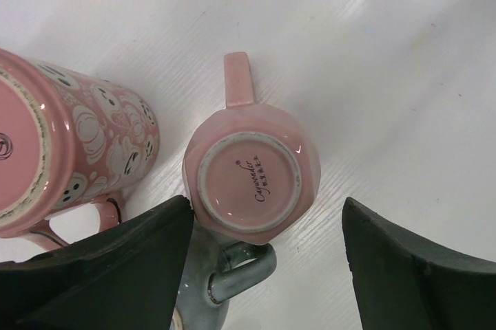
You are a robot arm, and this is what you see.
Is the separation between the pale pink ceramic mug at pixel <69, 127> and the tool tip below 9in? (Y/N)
Y
